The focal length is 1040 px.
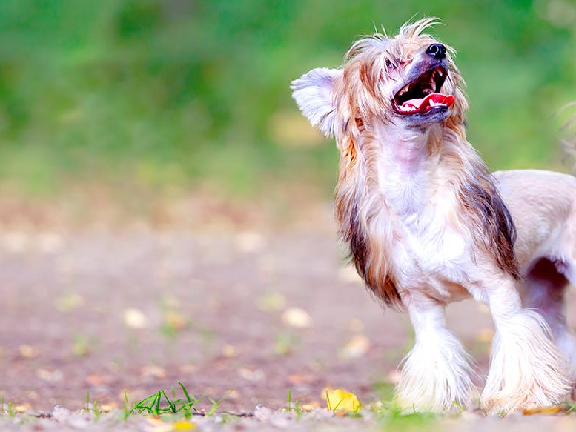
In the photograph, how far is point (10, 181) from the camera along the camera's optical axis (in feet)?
40.9

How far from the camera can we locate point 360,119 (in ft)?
15.0

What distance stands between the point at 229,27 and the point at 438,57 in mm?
10618

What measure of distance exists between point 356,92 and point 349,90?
0.16 ft

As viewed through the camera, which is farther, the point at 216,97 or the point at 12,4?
the point at 216,97

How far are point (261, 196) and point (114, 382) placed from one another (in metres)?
7.45

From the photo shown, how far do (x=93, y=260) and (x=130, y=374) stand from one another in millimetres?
3824

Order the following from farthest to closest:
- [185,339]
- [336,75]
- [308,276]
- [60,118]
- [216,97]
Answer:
[216,97], [60,118], [308,276], [185,339], [336,75]

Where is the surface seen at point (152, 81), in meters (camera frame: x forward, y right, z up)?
(11.99, -1.58, 1.56)

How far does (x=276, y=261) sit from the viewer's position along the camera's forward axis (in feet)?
33.4

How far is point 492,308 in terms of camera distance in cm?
470

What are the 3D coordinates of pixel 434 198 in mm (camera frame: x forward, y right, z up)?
(4609, 638, 75)

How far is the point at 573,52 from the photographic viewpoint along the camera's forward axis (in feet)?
44.5

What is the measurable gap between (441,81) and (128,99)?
7.75 m

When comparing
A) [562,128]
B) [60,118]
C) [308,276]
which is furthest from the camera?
[60,118]

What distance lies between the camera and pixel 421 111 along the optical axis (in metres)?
4.35

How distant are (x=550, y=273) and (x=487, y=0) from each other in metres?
9.98

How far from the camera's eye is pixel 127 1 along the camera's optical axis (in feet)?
37.7

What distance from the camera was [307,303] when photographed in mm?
8785

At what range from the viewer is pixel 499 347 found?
4682 millimetres

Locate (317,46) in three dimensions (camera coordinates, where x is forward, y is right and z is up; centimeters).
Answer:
(1449, 41, 236)

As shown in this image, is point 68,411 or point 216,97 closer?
point 68,411
